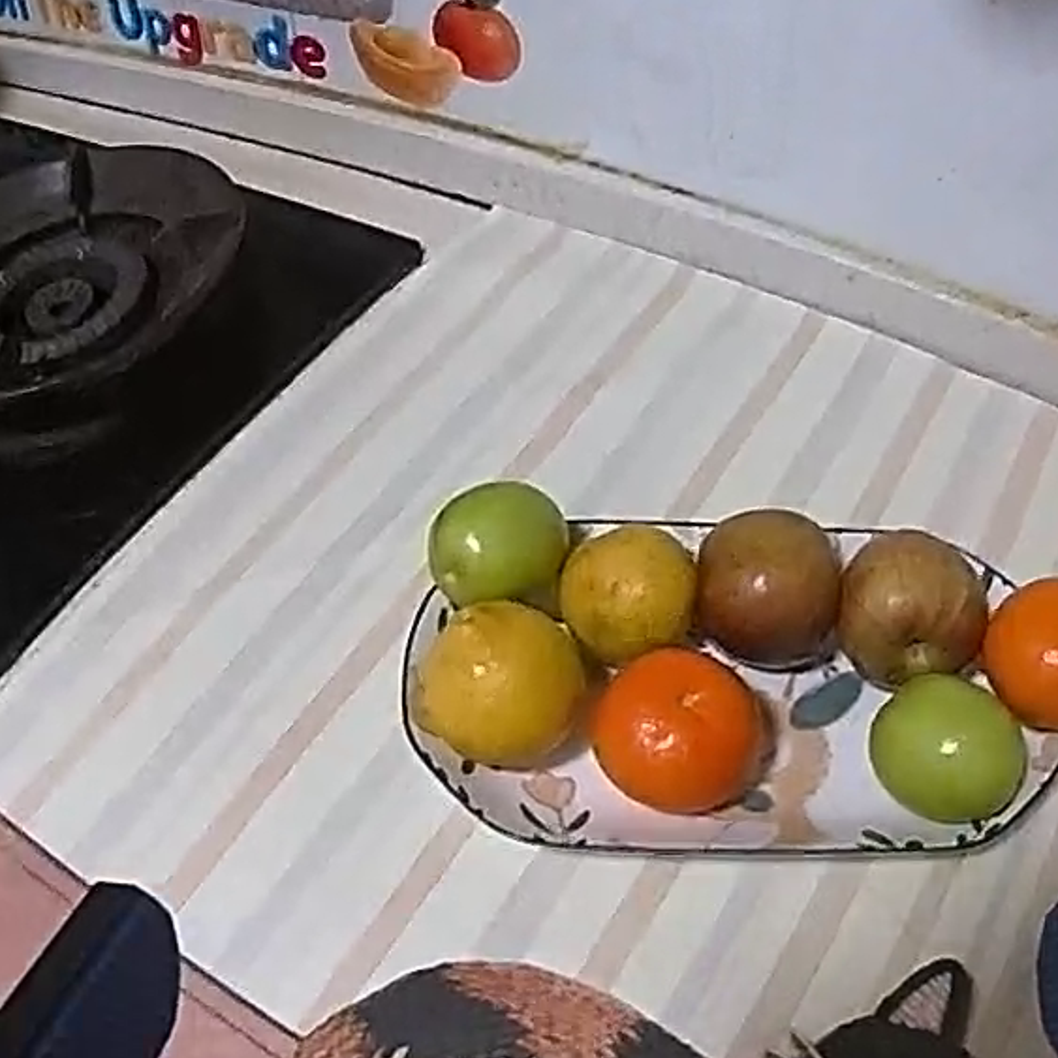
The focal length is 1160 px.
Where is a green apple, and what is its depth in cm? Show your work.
Pixel: (944, 745)
Endpoints: (898, 800), (996, 702)
Apparent span = sqrt((996 - 898)^2 + (800 - 702)^2) = 139 px
Actual span ≈ 5.4 cm
Distance = focal length * actual span / apparent span = 1160 * 5.4 / 139 = 45.1 cm
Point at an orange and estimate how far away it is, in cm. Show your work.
Pixel: (683, 735)
Endpoints: (618, 672), (739, 793)
Apparent span = sqrt((739 - 618)^2 + (793 - 672)^2) = 171 px
Actual span ≈ 6.5 cm
Distance = focal length * actual span / apparent span = 1160 * 6.5 / 171 = 44.1 cm
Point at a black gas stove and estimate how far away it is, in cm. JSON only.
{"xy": [66, 344], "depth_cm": 59.8}
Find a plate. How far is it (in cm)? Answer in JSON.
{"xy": [818, 803], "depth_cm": 45.6}
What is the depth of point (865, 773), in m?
0.47
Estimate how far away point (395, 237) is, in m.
0.70
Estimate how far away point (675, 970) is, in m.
0.42
